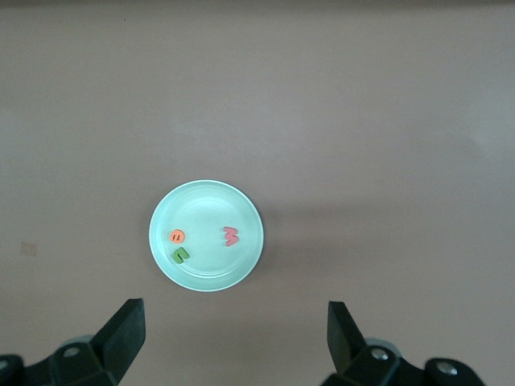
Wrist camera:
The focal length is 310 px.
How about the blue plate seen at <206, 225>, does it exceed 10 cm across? yes
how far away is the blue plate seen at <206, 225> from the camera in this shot I'd say 56.0 cm.
